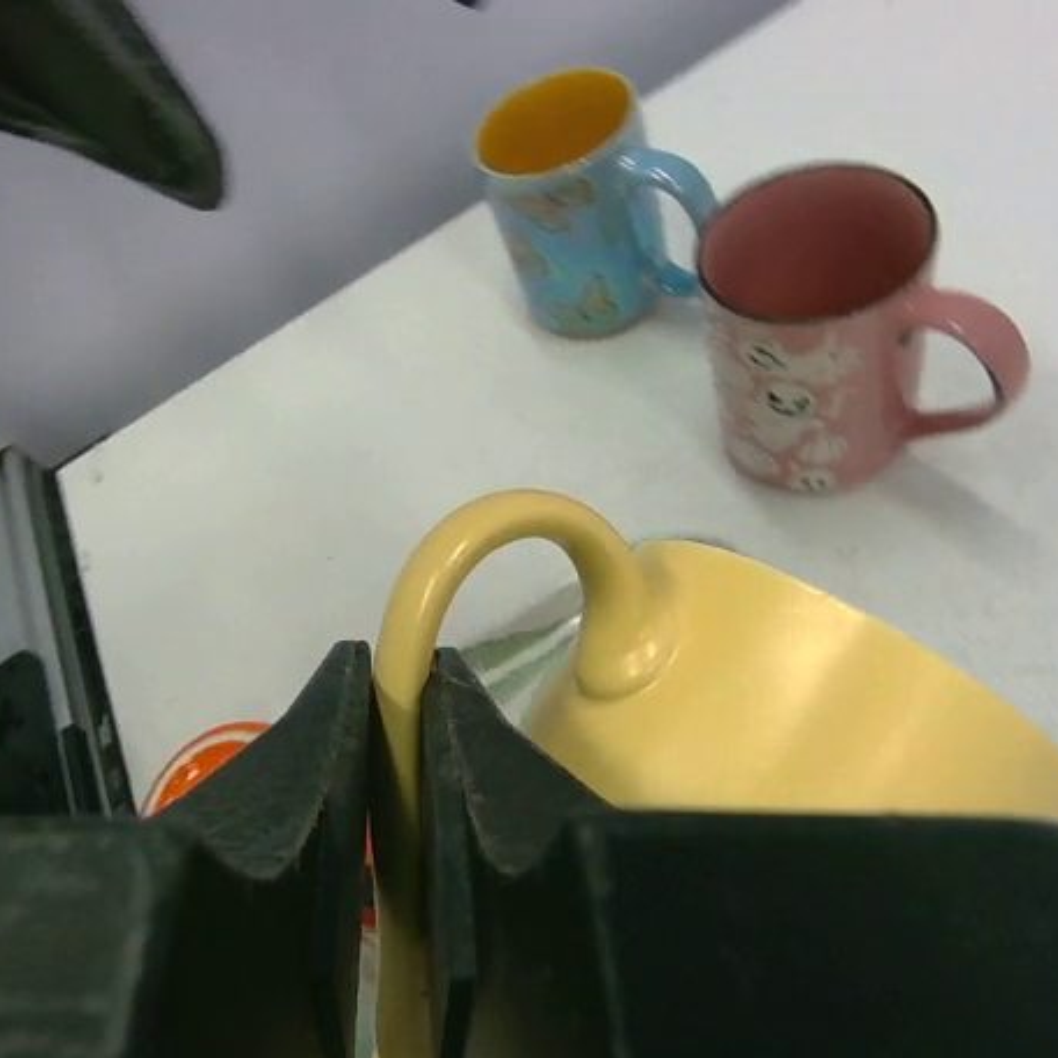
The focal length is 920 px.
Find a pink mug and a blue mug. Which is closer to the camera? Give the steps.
Pink mug: pixel (820, 256), depth ≈ 39.4 cm
Blue mug: pixel (555, 221), depth ≈ 44.8 cm
Depths: 39.4 < 44.8
Closer to the camera: pink mug
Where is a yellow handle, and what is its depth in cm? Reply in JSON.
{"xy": [622, 643], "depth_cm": 12.7}
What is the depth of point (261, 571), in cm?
52.1
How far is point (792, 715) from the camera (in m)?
0.12
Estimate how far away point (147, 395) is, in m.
0.69
